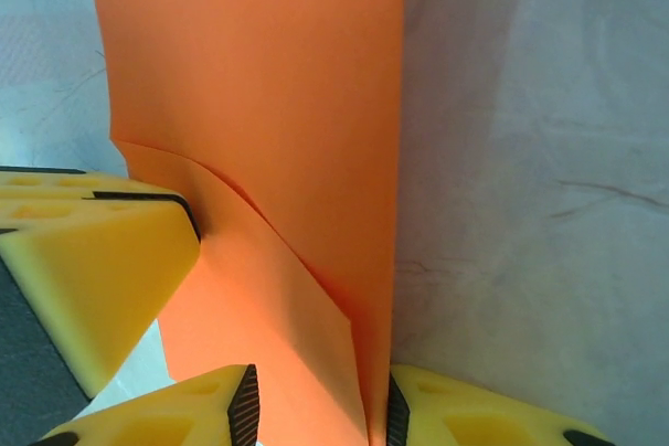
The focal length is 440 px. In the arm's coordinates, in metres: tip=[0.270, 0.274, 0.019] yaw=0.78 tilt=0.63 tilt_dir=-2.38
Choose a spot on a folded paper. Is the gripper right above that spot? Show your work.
Folded paper: pixel (283, 121)
Spot straight below the gripper: (330, 372)
Offset right in the picture ≈ -0.011 m
Offset up in the picture ≈ 0.054 m
Picture right, in the arm's axes = (cos(yaw), sin(yaw)) = (cos(0.78), sin(0.78)) = (0.711, 0.703)
Picture up, in the arm's axes = (-sin(yaw), cos(yaw)) = (-0.703, 0.711)
Move = offset right × picture right + offset up × picture up = -0.011 × (0.711, 0.703) + 0.054 × (-0.703, 0.711) = (-0.046, 0.031) m
Goal = tip + move = (0.270, 0.274) + (-0.046, 0.031) = (0.224, 0.305) m
Distance to move = √((-0.046)² + 0.031²) = 0.055 m
Lined up (within 0.02 m)? 0.055 ≥ 0.02, so no
